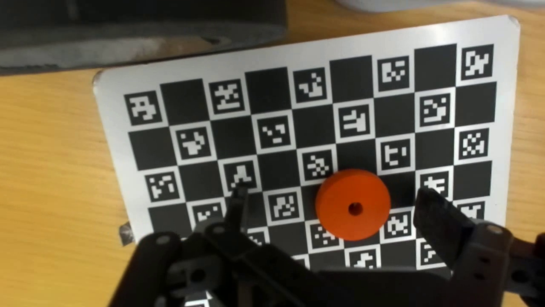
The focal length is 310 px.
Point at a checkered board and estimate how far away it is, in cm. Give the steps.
Location: (272, 166)
Endpoints: (121, 189), (511, 137)
Size in the image = sqrt((511 - 121)**2 + (189 - 137)**2) = 393 px
True size ~ 20.0 cm
Depth = focal length * true size / size in the image = 310 * 20.0 / 393 = 15.8 cm
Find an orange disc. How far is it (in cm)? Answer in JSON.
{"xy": [353, 204], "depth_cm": 16.4}
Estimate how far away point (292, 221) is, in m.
0.17
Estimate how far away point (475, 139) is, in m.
0.16
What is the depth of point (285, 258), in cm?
9.1
